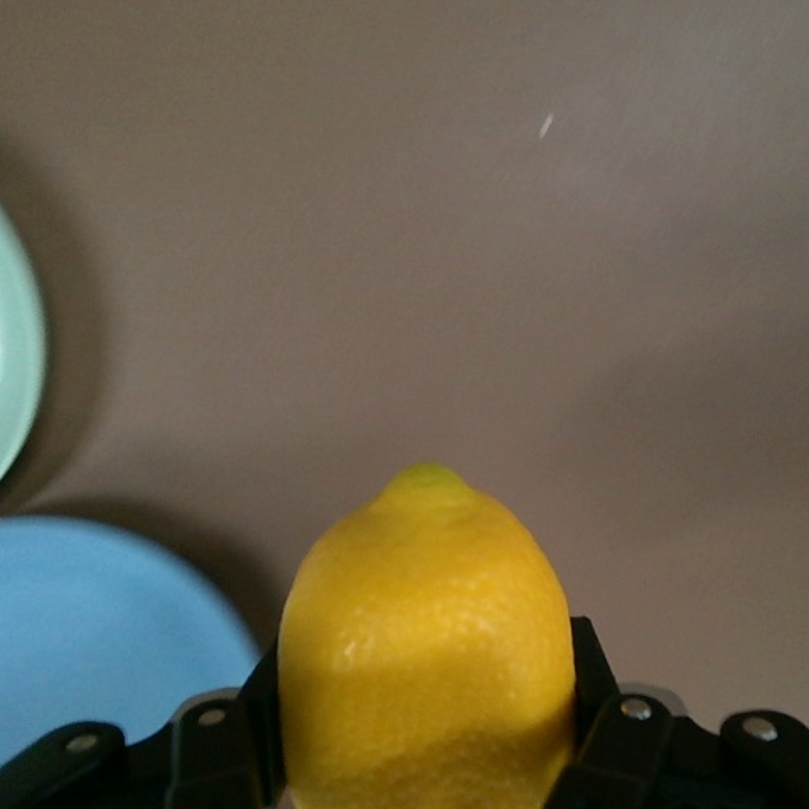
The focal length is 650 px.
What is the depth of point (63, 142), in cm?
28.0
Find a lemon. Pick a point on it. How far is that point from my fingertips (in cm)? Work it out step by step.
Where the fingertips would meet: pixel (438, 644), depth ≈ 16.4 cm
Lemon: pixel (427, 664), depth ≈ 10.9 cm
Ahead = object depth - fingertip depth = 10.9 - 16.4 = -5.5 cm
Right of the fingertips ≈ 0.2 cm
Down from the fingertips ≈ -1.7 cm
Total distance = √(ahead² + right² + down²) = √((-5.5)² + 0.2² + (-1.7)²) = 5.8 cm
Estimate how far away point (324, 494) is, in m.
0.316
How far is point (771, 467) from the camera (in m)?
0.334
